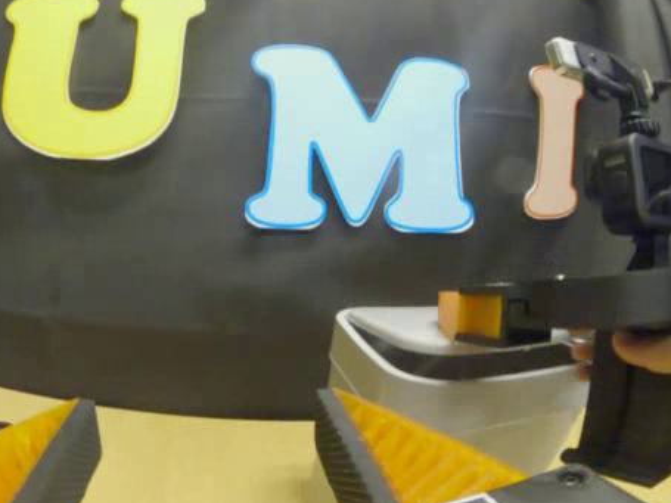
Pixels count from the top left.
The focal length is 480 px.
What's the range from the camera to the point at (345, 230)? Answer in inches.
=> Roughly 29.1 inches.
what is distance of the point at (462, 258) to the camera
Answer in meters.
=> That's 0.793 meters.
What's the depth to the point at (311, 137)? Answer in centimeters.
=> Close to 70.3 centimeters.
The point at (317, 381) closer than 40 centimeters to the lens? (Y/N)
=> N
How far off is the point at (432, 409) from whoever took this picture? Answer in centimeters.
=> Maybe 30.6 centimeters.
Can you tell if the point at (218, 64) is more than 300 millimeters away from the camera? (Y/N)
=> Y
